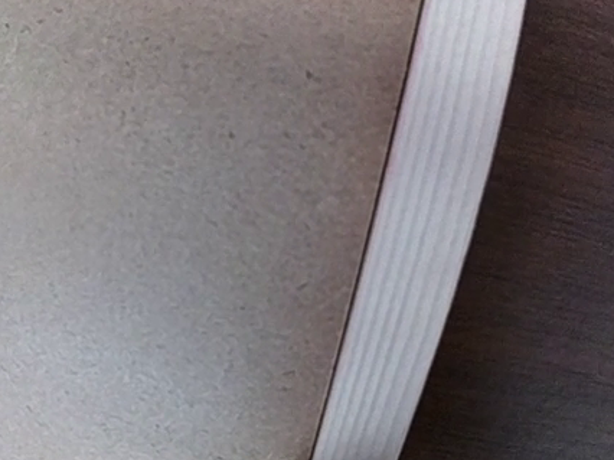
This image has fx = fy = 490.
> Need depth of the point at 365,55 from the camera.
8.1 cm
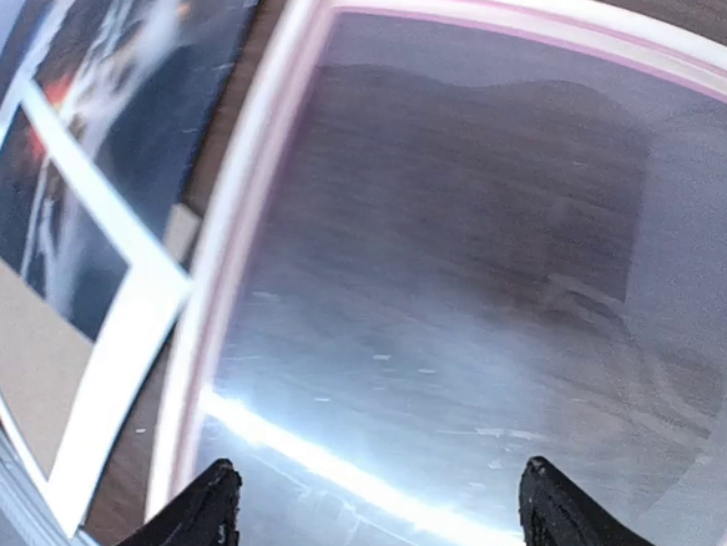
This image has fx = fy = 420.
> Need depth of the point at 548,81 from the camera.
17.2 cm
